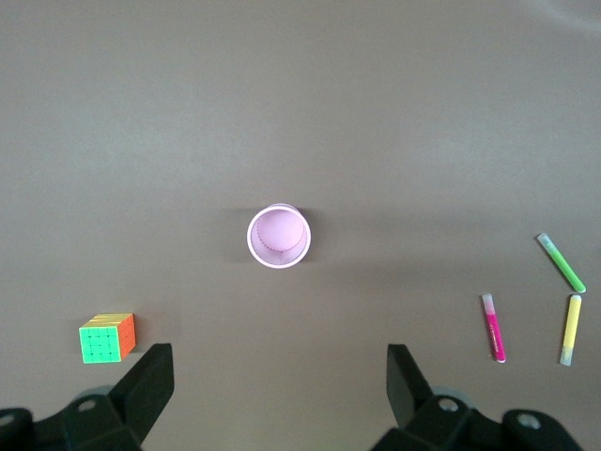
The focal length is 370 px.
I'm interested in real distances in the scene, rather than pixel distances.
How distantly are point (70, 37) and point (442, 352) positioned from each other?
81.3cm

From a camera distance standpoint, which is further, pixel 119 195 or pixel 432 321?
pixel 432 321

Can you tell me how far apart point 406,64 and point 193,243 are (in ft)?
1.50

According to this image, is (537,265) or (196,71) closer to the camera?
(196,71)

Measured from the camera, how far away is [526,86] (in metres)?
0.59

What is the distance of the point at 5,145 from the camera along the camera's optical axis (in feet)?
1.91

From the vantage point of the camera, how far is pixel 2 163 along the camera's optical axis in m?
0.58

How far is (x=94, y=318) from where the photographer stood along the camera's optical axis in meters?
0.61

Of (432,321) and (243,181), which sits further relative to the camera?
(432,321)

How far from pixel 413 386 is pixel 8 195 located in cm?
71.2

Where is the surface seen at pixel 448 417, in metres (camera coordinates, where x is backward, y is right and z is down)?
(-0.099, 0.040, 0.052)

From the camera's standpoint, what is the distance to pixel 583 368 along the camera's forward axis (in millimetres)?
669

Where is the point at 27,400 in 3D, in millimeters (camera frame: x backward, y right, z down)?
(-643, -490, 304)

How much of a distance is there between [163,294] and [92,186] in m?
0.21

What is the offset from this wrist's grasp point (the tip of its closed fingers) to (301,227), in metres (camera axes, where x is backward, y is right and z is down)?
(-0.440, 0.008, -0.065)

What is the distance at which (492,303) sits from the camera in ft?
2.11

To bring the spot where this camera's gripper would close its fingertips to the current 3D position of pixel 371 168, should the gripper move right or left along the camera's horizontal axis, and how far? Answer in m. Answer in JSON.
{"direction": "right", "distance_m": 0.124}

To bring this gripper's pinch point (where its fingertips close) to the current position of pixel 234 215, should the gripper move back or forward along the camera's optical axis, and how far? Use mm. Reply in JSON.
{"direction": "forward", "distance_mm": 446}

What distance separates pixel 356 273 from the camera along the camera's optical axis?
2.068ft

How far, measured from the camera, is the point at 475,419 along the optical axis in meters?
0.10

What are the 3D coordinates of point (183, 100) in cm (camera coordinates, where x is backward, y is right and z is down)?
(-58.2, -19.2, -20.8)

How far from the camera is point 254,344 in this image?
64.3cm

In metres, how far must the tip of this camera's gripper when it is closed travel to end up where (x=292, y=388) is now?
0.54

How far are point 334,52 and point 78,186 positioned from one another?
47.2 centimetres

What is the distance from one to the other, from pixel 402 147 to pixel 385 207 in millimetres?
103
